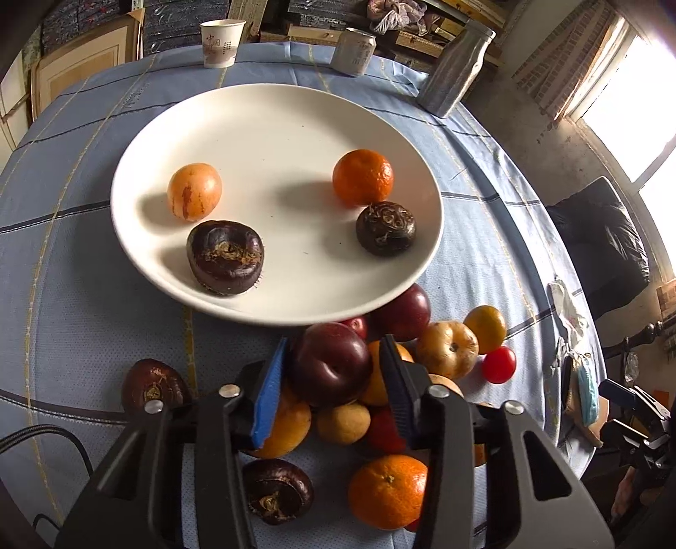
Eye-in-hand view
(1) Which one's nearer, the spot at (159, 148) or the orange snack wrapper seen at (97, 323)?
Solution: can't see any orange snack wrapper
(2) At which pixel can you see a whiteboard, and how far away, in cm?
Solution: not in the image
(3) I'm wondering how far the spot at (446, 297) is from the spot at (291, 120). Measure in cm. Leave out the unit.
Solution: 22.8
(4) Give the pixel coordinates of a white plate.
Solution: (271, 110)
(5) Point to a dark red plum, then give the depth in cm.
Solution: (332, 363), 10.4 cm
